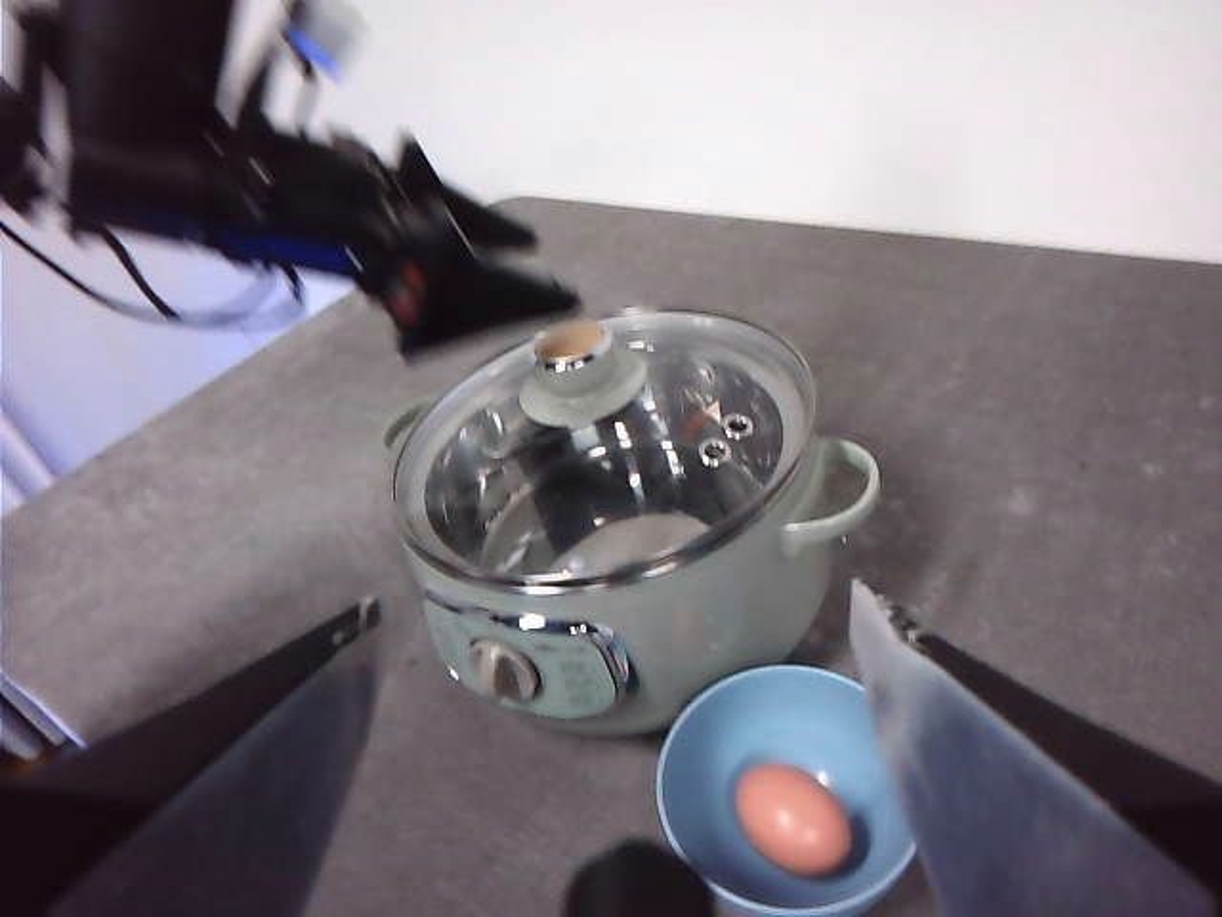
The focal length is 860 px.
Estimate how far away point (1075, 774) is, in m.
0.083
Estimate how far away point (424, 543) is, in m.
0.442
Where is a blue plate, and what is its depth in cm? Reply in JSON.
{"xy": [697, 763], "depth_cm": 41.9}
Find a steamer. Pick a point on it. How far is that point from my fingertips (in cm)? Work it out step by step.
Where the fingertips would meet: pixel (625, 622), depth ≈ 13.4 cm
Steamer: pixel (705, 614), depth ≈ 40.9 cm
Ahead = object depth − fingertip depth = 40.9 − 13.4 = 27.5 cm
Right of the fingertips ≈ 3.8 cm
Down from the fingertips ≈ 4.9 cm
Distance = √(ahead² + right² + down²) = √(27.5² + 3.8² + 4.9²) = 28.2 cm
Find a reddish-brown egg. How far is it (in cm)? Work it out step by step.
Location: (795, 818)
Edges: (759, 852), (824, 787)
Apparent size = √((824 − 759)² + (852 − 787)²) = 92 px
Physical size ≈ 4.2 cm
Depth = focal length × physical size ÷ apparent size = 860 × 4.2 ÷ 92 = 39.3 cm
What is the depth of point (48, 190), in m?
0.341
